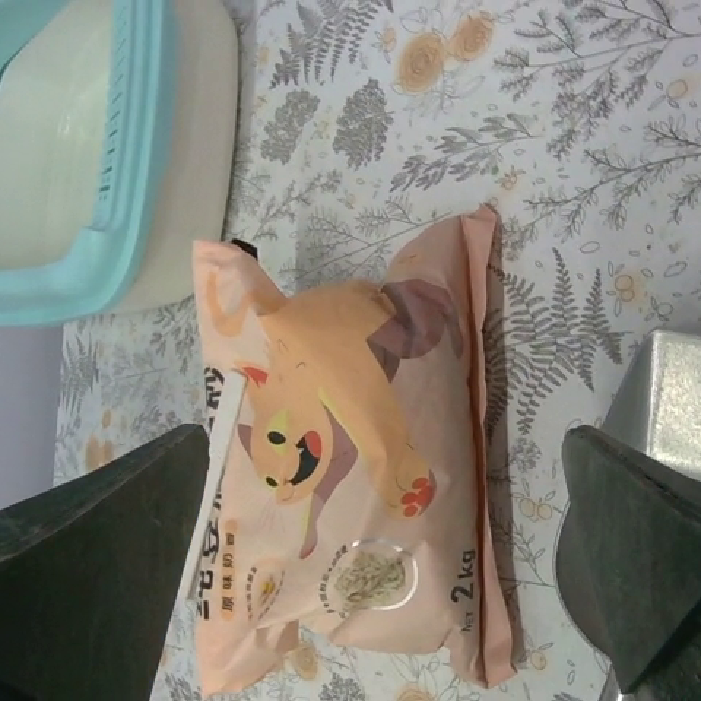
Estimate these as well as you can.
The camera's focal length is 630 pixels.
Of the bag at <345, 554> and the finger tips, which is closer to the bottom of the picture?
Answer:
the bag at <345, 554>
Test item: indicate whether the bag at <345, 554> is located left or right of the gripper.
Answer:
left
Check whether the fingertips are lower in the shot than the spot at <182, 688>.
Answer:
no
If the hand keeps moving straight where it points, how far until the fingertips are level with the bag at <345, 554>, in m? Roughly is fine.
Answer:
0.04 m
